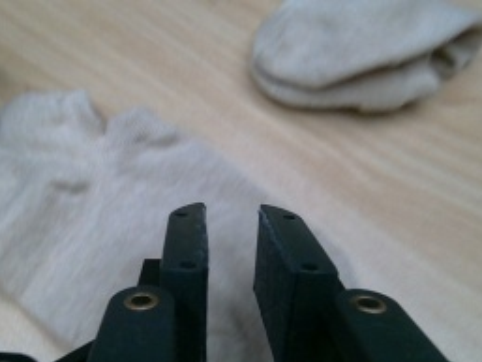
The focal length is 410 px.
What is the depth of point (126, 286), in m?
0.130
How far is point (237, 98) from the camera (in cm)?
17.8
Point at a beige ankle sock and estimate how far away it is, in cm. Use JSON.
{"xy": [362, 55], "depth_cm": 15.0}
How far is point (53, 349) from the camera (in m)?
0.122
